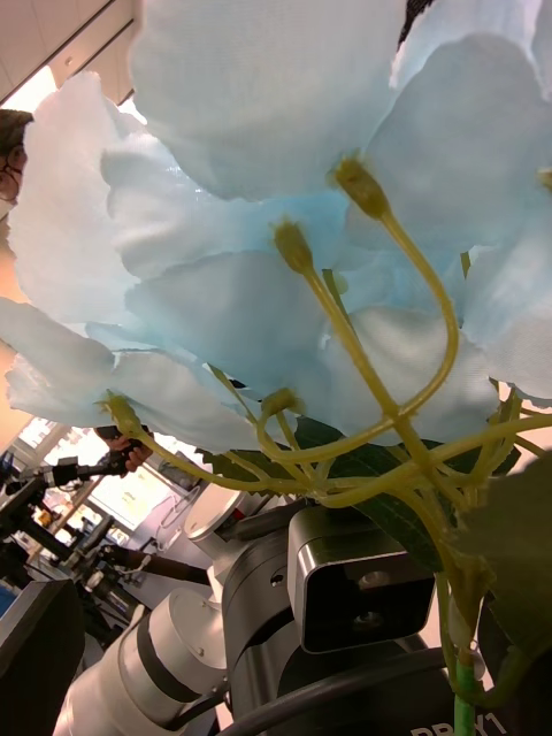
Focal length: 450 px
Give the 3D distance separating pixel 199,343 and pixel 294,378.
about 2.0cm
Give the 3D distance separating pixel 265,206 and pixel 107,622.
about 118.4cm
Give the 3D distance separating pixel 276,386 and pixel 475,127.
about 5.4cm
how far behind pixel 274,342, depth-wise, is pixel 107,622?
about 93.7cm
